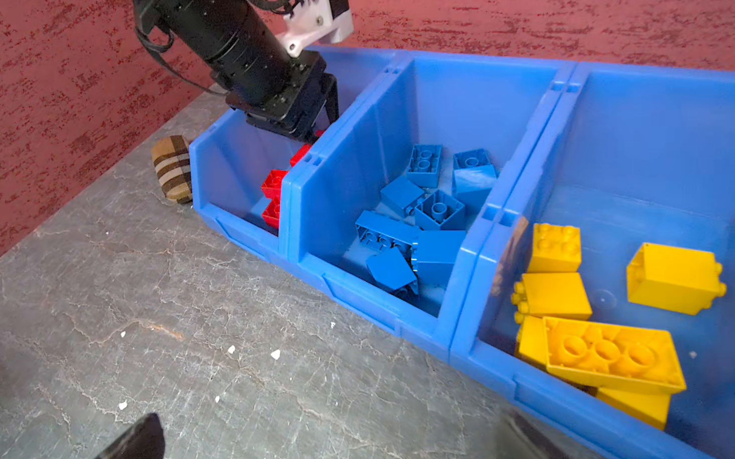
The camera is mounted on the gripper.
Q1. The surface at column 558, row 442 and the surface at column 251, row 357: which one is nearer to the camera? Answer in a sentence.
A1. In the comparison between the surface at column 558, row 442 and the surface at column 251, row 357, the closer to the camera is the surface at column 558, row 442.

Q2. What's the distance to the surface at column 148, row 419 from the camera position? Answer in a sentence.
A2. The depth at the surface at column 148, row 419 is 3.2 in.

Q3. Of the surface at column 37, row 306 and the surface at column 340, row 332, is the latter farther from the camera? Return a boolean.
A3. False

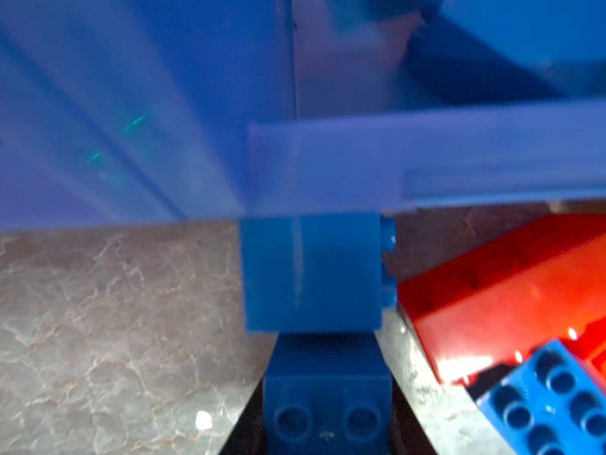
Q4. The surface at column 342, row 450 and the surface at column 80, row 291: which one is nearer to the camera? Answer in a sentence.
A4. In the comparison between the surface at column 342, row 450 and the surface at column 80, row 291, the closer to the camera is the surface at column 342, row 450.

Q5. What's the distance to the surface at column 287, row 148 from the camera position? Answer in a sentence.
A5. The depth at the surface at column 287, row 148 is 1.8 in.

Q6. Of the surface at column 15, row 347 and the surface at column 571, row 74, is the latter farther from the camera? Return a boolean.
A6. False

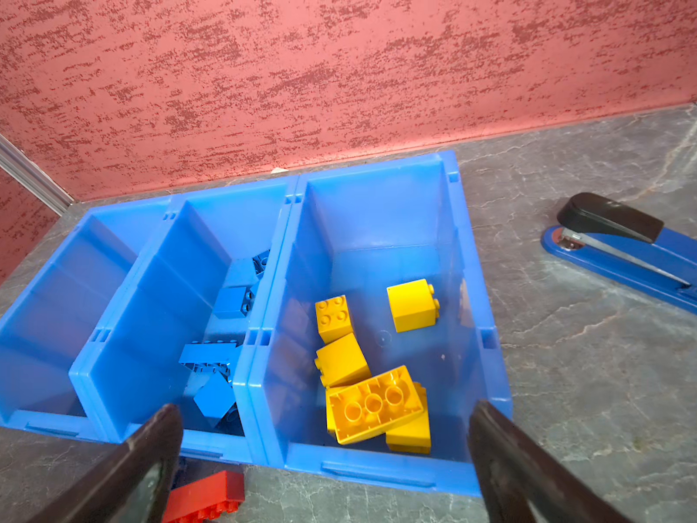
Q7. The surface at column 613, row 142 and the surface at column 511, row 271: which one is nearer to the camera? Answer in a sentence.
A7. In the comparison between the surface at column 613, row 142 and the surface at column 511, row 271, the closer to the camera is the surface at column 511, row 271.

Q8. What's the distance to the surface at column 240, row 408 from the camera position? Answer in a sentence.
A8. The depth at the surface at column 240, row 408 is 7.6 in.

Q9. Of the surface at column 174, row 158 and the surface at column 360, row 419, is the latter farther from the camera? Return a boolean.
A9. False

